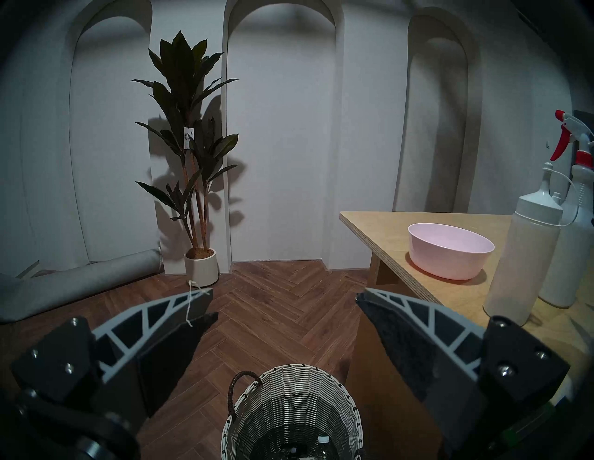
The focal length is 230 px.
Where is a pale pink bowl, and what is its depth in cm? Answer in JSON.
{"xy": [452, 253], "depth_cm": 24.9}
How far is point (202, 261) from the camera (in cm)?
146.3
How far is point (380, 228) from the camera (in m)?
0.47
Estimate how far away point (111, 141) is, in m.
1.49
